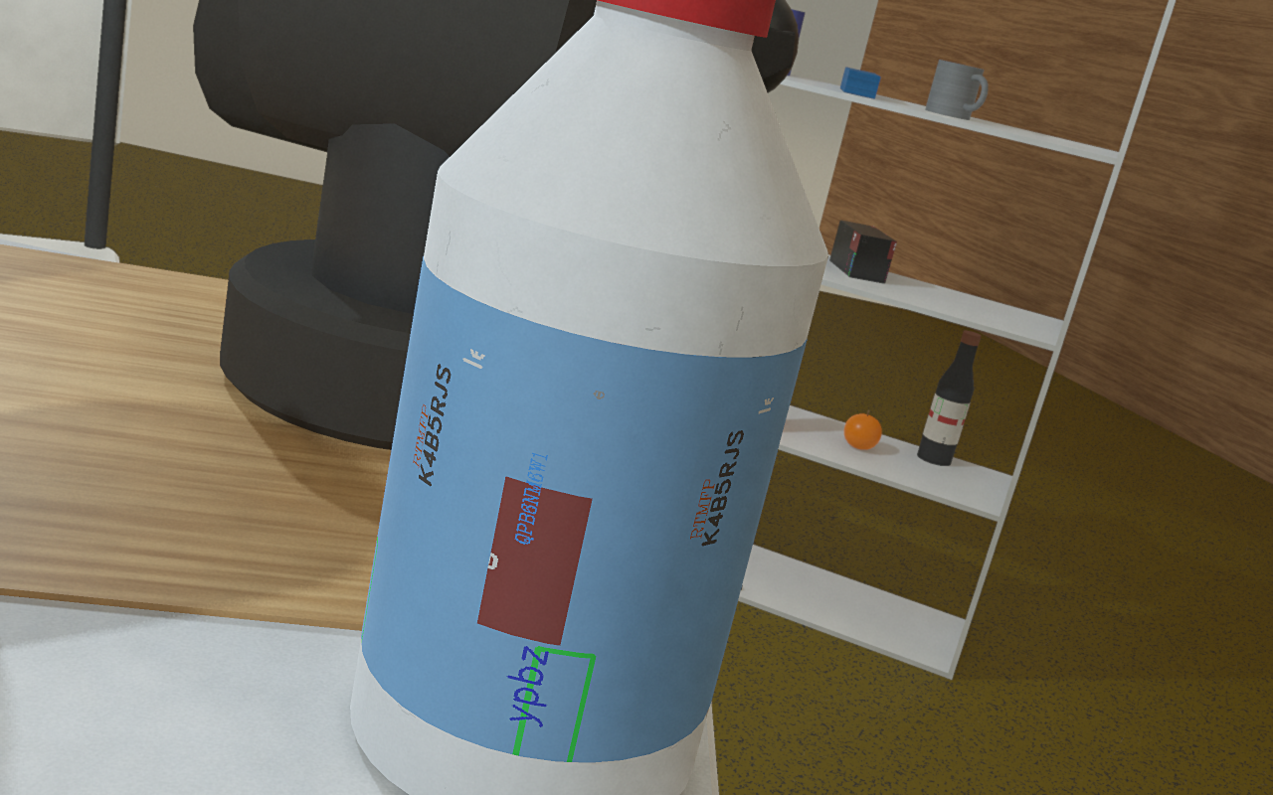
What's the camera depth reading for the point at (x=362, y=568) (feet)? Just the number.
0.9
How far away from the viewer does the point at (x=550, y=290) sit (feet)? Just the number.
0.6
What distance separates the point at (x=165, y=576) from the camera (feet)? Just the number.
0.9
